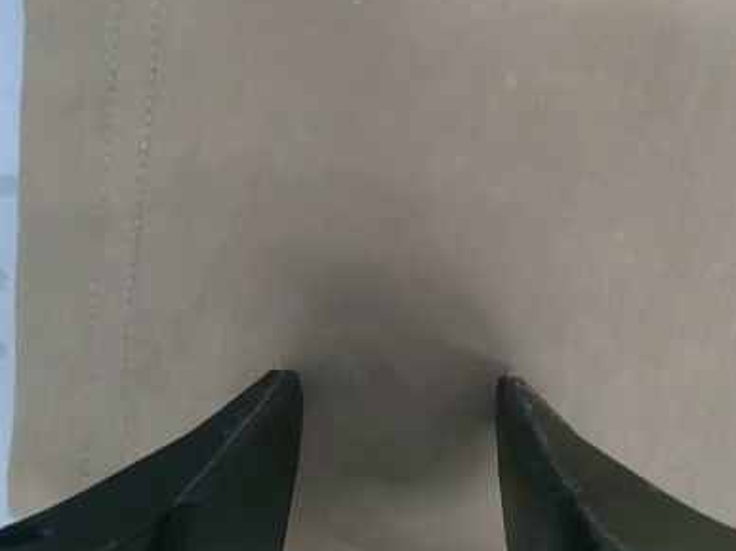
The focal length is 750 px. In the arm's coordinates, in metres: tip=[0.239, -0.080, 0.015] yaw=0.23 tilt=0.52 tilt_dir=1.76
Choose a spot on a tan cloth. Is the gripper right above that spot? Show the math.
Tan cloth: pixel (630, 105)
Spot straight below the gripper: (397, 375)
Offset right in the image ≈ 0.044 m
Offset up in the image ≈ 0.055 m
Image right, in the arm's axes = (cos(yaw), sin(yaw)) = (cos(0.23), sin(0.23)) = (0.974, 0.228)
Image up, in the arm's axes = (-sin(yaw), cos(yaw)) = (-0.228, 0.974)
Move = offset right × image right + offset up × image up = 0.044 × (0.974, 0.228) + 0.055 × (-0.228, 0.974) = (0.030, 0.064) m
Target = tip + move = (0.239, -0.080) + (0.030, 0.064) = (0.269, -0.016) m
Distance to move = √(0.030² + 0.064²) = 0.071 m
Lined up (within 0.02 m)? 0.071 ≥ 0.02, so no
